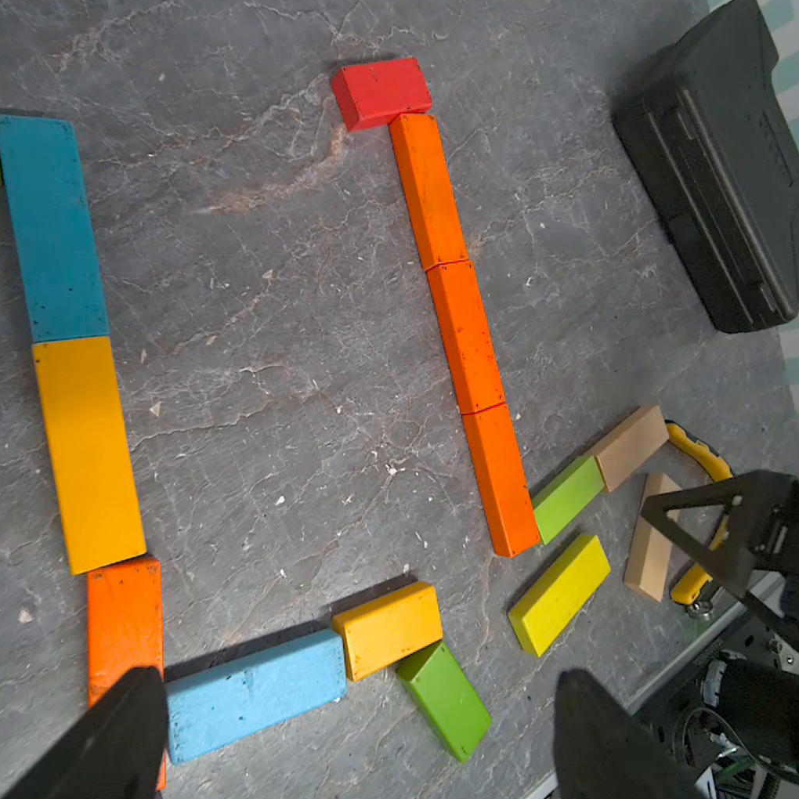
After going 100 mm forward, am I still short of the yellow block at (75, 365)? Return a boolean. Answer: True
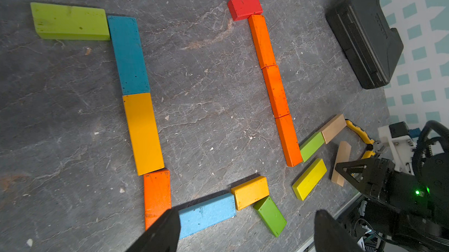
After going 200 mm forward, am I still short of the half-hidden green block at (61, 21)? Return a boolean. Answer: False
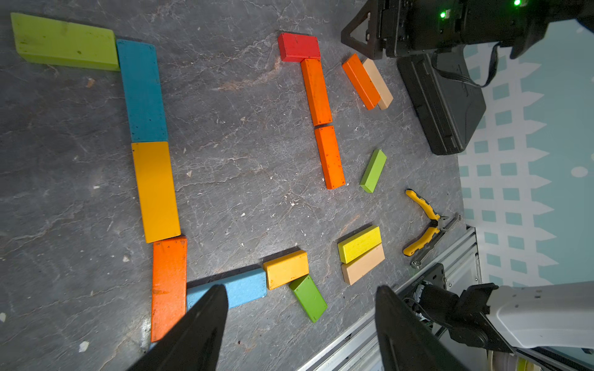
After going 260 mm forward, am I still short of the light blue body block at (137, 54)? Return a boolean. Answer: False
